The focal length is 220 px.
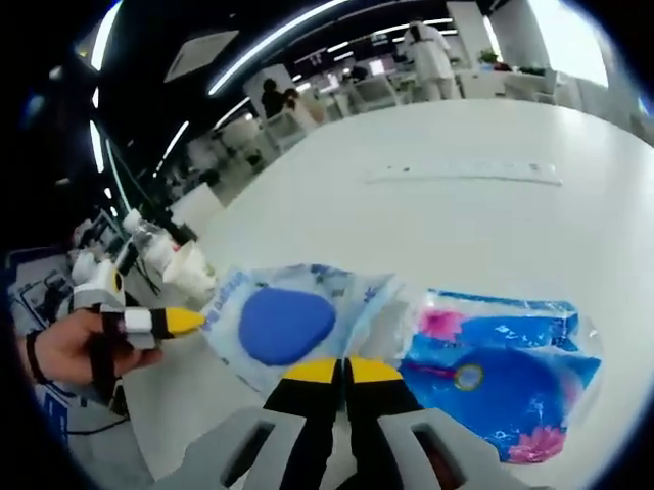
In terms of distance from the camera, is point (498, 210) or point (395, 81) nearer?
point (498, 210)

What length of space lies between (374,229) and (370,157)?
0.216 m

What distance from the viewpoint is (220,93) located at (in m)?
2.805

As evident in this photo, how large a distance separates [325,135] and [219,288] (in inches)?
26.47

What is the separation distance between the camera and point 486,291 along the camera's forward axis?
5.24 inches

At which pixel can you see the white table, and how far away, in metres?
[409, 219], 0.221 metres

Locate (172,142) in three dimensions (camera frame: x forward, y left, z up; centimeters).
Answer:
(294.4, 326.8, 223.1)

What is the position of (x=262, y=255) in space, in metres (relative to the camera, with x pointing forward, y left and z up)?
(0.294, 0.105, -0.002)

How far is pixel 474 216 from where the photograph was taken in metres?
0.185

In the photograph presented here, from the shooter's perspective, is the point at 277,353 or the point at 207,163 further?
the point at 207,163

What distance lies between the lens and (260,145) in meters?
3.404

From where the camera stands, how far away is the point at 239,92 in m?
2.866

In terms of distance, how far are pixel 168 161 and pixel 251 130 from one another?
188.9 centimetres

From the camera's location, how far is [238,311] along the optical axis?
0.212m

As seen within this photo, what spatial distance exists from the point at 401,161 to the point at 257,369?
1.142 ft

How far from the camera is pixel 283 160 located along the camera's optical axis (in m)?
0.665

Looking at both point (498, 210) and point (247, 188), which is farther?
point (247, 188)

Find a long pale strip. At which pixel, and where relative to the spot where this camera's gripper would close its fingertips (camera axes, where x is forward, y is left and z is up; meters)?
(465, 174), offset (0.108, -0.160, 0.162)

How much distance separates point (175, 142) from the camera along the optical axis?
117.35 inches
